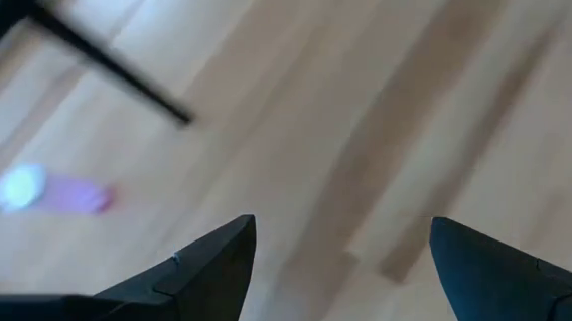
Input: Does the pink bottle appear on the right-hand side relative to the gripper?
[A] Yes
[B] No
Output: B
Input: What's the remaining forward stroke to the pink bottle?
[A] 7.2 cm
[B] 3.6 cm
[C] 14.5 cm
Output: C
